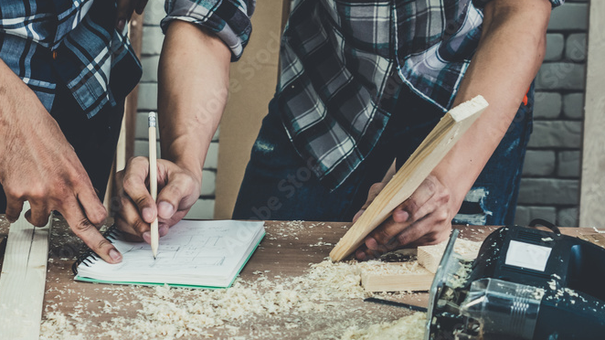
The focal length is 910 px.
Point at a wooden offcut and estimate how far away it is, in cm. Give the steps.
Location: (411, 174)
Opposite edges: (333, 260), (481, 97)
Span in the image = √((481 − 333)² + (260 − 97)²) = 220 px
Physical span ≈ 20.5 cm
Depth = focal length × physical span ÷ span in the image = 910 × 20.5 ÷ 220 = 84.8 cm
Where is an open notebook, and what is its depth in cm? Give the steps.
Location: (181, 256)
Opposite edges: (75, 276), (261, 239)
Span in the image = √((261 − 75)² + (276 − 239)²) = 190 px
Physical span ≈ 18.7 cm
Depth = focal length × physical span ÷ span in the image = 910 × 18.7 ÷ 190 = 89.6 cm
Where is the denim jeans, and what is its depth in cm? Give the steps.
Location: (398, 141)
Opposite edges: (244, 179), (521, 160)
Span in the image = √((521 − 244)² + (179 − 160)²) = 278 px
Physical span ≈ 36.1 cm
Depth = focal length × physical span ÷ span in the image = 910 × 36.1 ÷ 278 = 118.2 cm
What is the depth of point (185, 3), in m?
1.08
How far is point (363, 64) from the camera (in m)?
1.12
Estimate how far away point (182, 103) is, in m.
1.05
